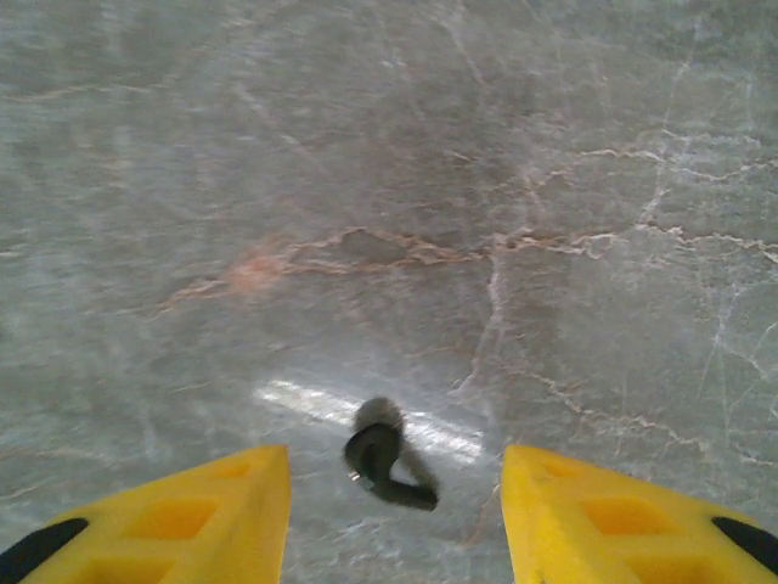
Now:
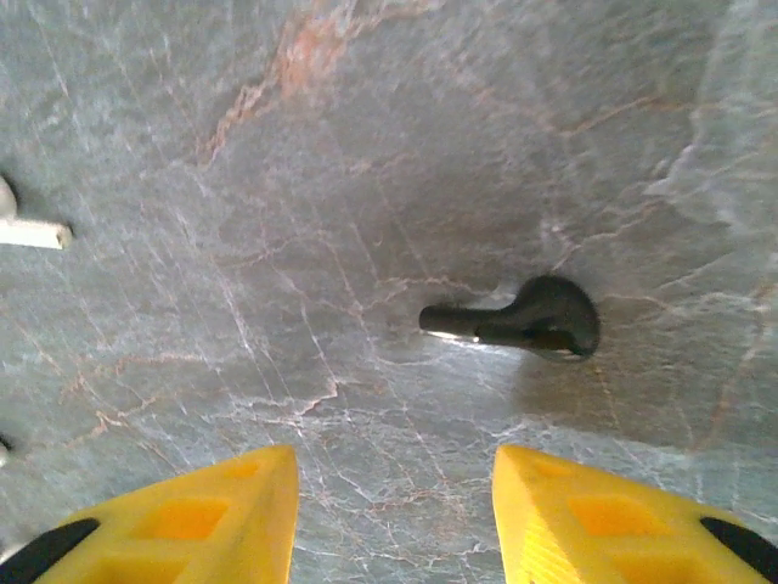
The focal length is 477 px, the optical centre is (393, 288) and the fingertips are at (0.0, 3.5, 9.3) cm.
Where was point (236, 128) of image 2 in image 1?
[185, 301]
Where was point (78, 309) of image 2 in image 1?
out of view
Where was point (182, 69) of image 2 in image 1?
[151, 255]
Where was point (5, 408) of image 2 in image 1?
out of view
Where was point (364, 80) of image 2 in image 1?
[288, 298]
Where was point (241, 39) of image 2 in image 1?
[204, 251]
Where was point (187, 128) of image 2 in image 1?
[143, 291]
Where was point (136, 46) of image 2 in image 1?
[113, 230]
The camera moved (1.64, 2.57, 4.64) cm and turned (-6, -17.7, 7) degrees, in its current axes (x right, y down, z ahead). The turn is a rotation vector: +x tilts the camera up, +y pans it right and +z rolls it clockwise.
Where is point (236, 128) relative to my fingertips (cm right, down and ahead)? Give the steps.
Same point in image 1: (185, 301)
Lens distortion: small
Corrected for the turn = (185, 301) rotated by (6, 17.7, -7) degrees = (344, 266)
Disparity in y = 266 - 128 = 138 px
Pixels from centre = 266 - 288 = -22 px
Depth = (focal length × move down - pixels from centre × move ahead) / disparity = (477 × 2.57 - (-22) × 4.64) / 138 = (1225.89 - (-102.08)) / 138 = 1327.97 / 138 = 9.6 cm
Right of the camera = (x - centre x) × depth / focal length = (236 - 393) × 9.6 / 477 = -3.2 cm
Down from the camera = (y - centre y) × depth / focal length = (128 - 288) × 9.6 / 477 = -3.2 cm
Offset = (right, down, depth) - fingertips = (-3.2, -3.2, 9.6) - (0.0, 3.5, 9.3) = (-3.2, -6.7, 0.3) cm
If I closed now, would that point be between the fingertips? no
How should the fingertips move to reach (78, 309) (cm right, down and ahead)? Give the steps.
Same point in image 1: out of view, so can't triangulate
Estimated depth ≈ 14.3 cm
Right of the camera ≈ -9.6 cm
Down from the camera ≈ 0.7 cm
Offset = (right, down, depth) - fingertips = (-9.6, 0.7, 14.3) - (0.0, 3.5, 9.3) = (-9.6, -2.8, 5.0) cm
If I closed now, would that point be between the fingertips? no
